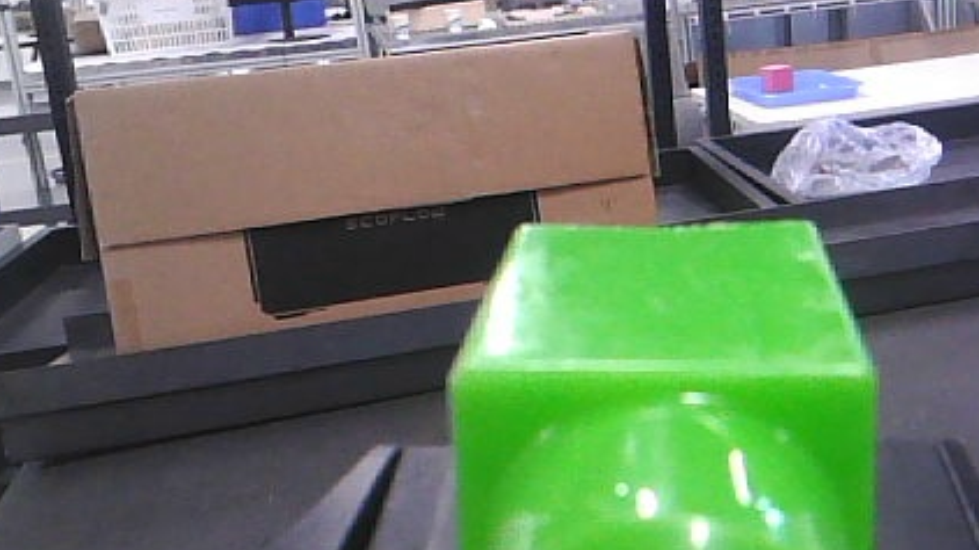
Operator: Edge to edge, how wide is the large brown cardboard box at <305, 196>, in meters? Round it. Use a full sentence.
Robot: The width of the large brown cardboard box at <305, 196> is 0.21 meters.
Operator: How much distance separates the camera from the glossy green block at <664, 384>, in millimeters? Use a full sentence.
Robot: The z-distance from the camera to the glossy green block at <664, 384> is 85 millimeters.
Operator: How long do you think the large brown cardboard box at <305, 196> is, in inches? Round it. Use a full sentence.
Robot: The actual length of the large brown cardboard box at <305, 196> is close to 18 inches.
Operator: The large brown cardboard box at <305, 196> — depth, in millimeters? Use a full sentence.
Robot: The large brown cardboard box at <305, 196> has a depth from the camera of 933 millimeters.
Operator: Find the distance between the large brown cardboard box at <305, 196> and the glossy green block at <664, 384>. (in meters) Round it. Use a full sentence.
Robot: The actual distance between the large brown cardboard box at <305, 196> and the glossy green block at <664, 384> is close to 0.89 meters.
